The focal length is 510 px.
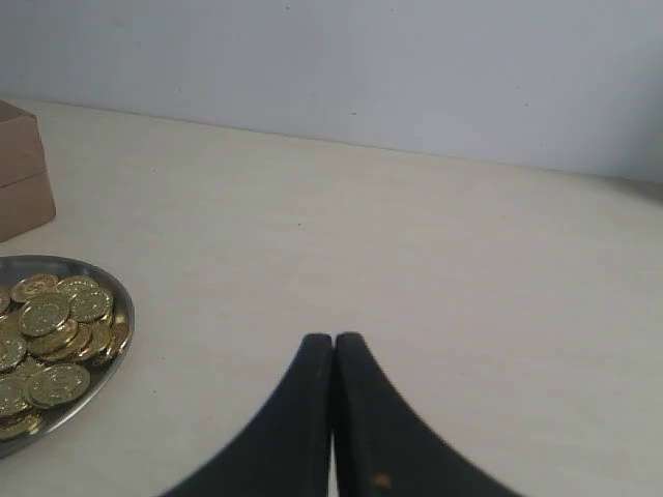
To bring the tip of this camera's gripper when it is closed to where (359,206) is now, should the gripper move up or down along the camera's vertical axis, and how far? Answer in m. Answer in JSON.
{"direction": "up", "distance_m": 0.057}

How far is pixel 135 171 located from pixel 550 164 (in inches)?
19.61

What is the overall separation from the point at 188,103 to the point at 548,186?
479mm

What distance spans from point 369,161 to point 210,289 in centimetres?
30.1

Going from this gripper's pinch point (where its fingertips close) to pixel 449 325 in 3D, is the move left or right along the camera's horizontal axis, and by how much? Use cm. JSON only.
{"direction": "right", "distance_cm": 9.2}

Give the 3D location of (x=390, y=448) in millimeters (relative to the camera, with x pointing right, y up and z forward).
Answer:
(8, -31, 72)

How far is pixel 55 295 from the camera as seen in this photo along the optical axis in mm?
390

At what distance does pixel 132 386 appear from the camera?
0.336 metres

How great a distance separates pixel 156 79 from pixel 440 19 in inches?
14.83

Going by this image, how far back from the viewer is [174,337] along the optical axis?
1.229ft

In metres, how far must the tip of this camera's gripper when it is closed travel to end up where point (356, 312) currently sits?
0.291

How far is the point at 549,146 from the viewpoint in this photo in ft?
2.042

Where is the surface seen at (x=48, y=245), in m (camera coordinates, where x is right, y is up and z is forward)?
(-0.251, -0.016, 0.460)

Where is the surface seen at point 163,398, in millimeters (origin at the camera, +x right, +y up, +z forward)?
(-107, -109, 330)

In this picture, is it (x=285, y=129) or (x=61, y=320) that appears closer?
(x=61, y=320)

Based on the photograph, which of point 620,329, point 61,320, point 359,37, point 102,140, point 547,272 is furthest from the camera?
point 102,140

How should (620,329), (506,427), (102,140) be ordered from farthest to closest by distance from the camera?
1. (102,140)
2. (620,329)
3. (506,427)

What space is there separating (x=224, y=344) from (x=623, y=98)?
0.502m

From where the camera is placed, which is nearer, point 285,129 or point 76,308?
point 76,308

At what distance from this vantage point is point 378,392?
88mm

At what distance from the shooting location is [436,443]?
2.89 inches

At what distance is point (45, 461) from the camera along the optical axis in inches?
11.42

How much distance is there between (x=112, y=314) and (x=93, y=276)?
53 millimetres

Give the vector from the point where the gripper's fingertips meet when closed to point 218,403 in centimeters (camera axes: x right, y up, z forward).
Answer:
(-7.3, -7.8, 20.8)

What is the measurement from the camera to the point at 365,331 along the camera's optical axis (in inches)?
15.35

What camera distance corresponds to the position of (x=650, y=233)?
0.538m

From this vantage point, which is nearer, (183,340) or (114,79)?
(183,340)
